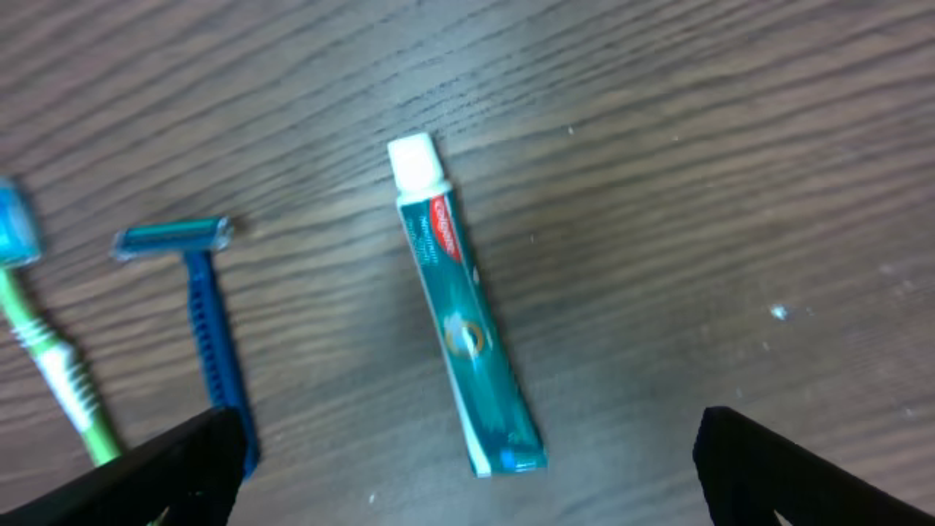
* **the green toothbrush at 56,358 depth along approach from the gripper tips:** 8.9 cm
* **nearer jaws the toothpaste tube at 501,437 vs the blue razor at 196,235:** the toothpaste tube
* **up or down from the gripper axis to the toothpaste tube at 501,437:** down
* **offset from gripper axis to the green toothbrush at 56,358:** left 17.2 cm, down 4.8 cm
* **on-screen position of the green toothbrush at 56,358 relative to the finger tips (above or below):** above
